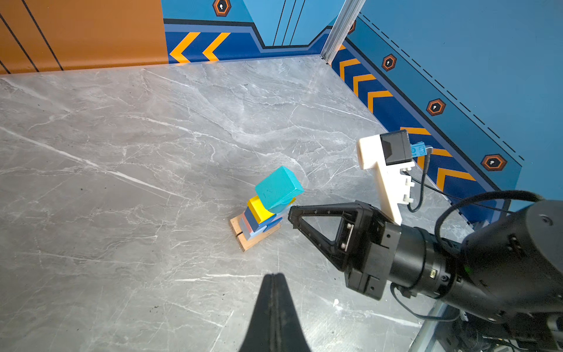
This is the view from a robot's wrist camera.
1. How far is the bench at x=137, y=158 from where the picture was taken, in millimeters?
340 mm
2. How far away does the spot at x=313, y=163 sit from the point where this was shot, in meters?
0.464 m
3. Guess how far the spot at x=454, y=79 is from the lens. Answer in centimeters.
53.6 cm
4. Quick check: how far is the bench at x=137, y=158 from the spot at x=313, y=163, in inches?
13.8 in
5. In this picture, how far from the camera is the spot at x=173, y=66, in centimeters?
47.7 cm
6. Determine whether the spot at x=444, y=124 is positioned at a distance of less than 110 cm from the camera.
yep
